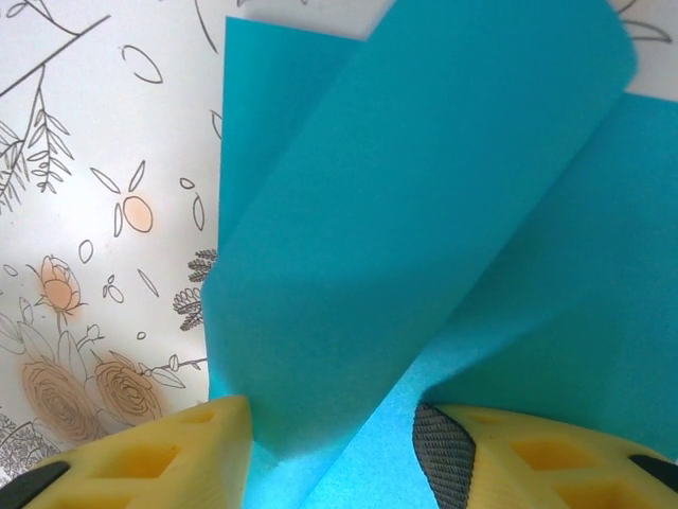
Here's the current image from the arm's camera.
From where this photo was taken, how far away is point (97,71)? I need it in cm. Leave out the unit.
8.8
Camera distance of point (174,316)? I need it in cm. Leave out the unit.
10.8
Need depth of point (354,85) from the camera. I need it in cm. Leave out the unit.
6.7
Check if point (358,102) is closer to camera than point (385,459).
Yes.
